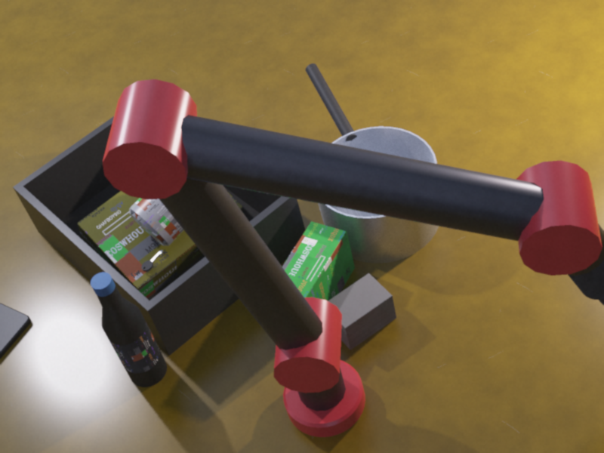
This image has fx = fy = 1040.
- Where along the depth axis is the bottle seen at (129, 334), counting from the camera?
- It's about 1.50 metres away.
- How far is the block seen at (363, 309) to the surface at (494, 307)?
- It comes to 0.20 metres.
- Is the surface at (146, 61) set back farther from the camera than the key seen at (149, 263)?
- yep
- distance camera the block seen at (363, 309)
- Roughly 1.55 metres from the viewpoint.
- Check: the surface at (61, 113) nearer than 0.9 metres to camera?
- nope
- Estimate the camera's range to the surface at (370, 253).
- Roughly 1.66 metres.
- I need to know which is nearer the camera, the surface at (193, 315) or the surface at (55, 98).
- That would be the surface at (193, 315).
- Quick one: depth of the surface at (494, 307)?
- Estimated at 1.58 metres.
